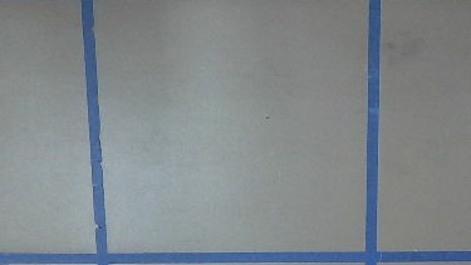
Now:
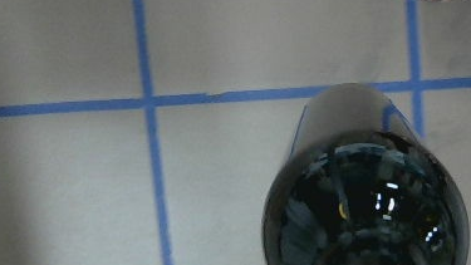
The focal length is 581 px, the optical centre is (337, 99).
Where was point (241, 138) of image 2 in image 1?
[184, 38]
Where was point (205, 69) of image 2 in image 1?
out of view
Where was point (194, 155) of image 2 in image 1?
[132, 53]
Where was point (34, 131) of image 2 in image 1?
out of view
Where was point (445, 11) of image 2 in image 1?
out of view
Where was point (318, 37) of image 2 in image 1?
out of view
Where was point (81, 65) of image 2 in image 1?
out of view
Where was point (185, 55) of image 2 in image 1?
out of view
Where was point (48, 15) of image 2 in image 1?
out of view
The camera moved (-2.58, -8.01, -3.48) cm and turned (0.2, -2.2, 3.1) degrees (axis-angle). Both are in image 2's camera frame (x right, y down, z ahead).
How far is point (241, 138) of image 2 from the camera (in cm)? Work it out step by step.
Match in image 1: (184, 38)
Lens distortion: small
Corrected for the turn = (184, 38) rotated by (-0.2, 2.2, -3.1) degrees = (205, 48)
Parallax in y = 48 - 138 = -90 px
Pixels from centre = 48 - 99 = -51 px
Depth = (focal length * move down - pixels from centre * move ahead) / parallax = (581 * (-8.01) - (-51) * (-3.48)) / (-90) = (-4653.81 - 177.48) / (-90) = -4831.29 / (-90) = 53.7 cm
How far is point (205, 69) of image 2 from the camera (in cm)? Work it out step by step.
Match in image 1: out of view, so can't triangulate
Estimated depth ≈ 52.8 cm
